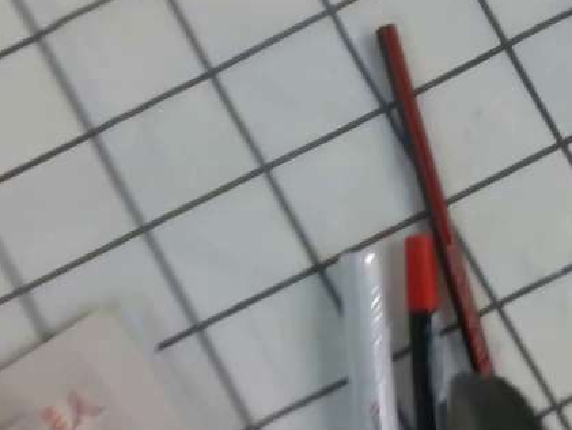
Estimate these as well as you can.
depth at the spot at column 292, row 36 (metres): 0.291
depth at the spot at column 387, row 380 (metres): 0.270
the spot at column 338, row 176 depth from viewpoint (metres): 0.287
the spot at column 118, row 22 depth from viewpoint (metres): 0.289
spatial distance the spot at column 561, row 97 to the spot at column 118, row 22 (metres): 0.155
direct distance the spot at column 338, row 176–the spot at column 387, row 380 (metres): 0.071
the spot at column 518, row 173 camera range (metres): 0.290
